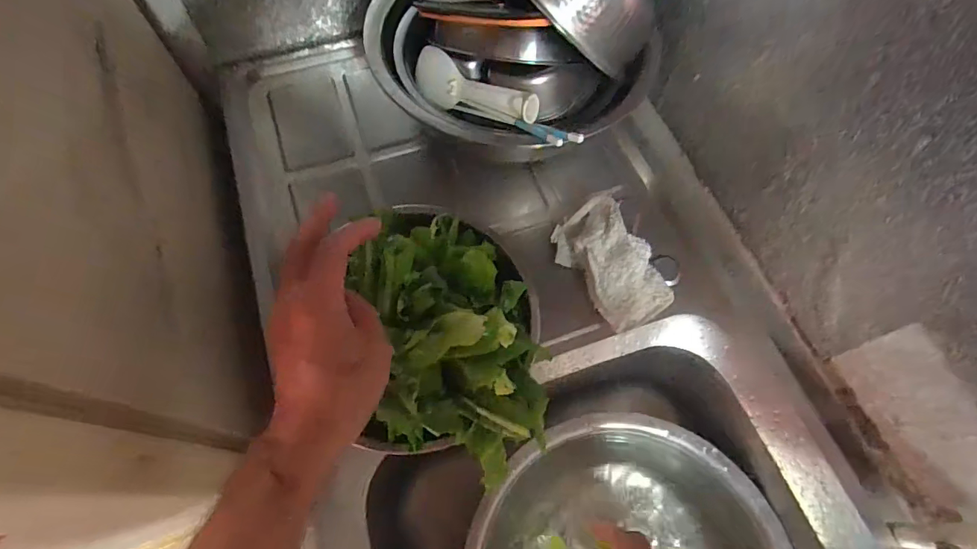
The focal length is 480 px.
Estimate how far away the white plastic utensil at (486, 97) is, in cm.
52.8
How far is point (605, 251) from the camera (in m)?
0.494
